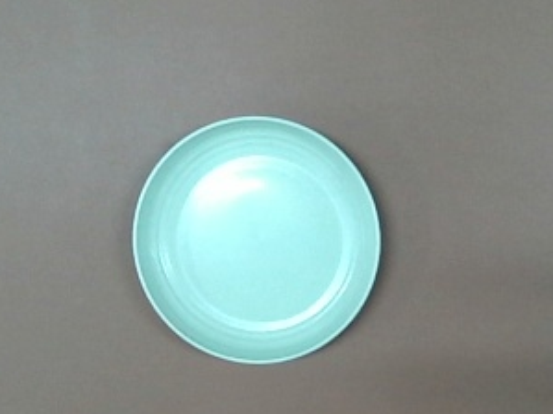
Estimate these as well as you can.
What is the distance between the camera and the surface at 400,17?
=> Roughly 58.9 centimetres from the viewpoint.
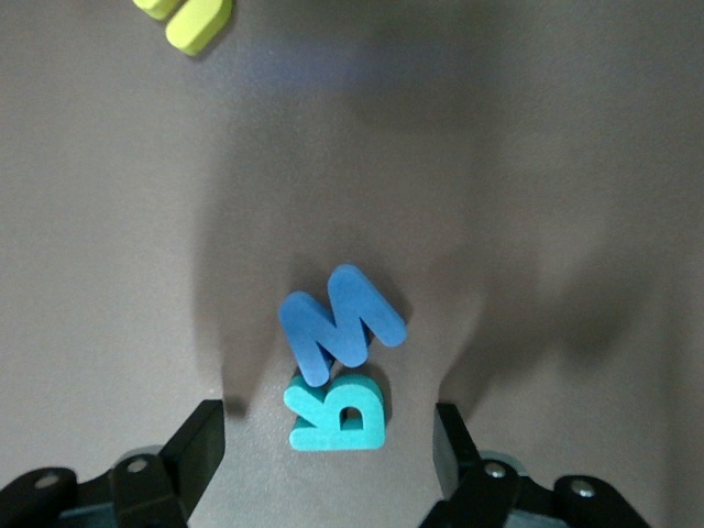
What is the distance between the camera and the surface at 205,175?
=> Roughly 14.0 centimetres from the viewpoint.
